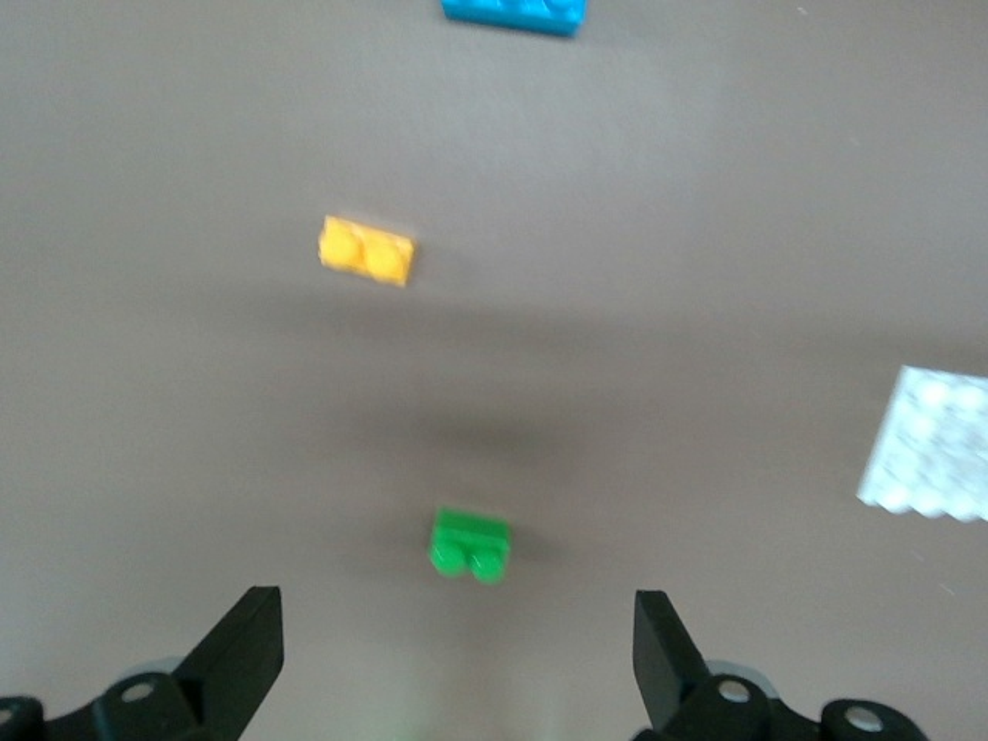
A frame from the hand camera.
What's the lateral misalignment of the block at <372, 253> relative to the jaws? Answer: 8.0 centimeters left
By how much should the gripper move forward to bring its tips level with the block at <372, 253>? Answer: 27.4 centimeters
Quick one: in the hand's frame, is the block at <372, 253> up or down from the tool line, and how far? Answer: 12.6 centimeters up
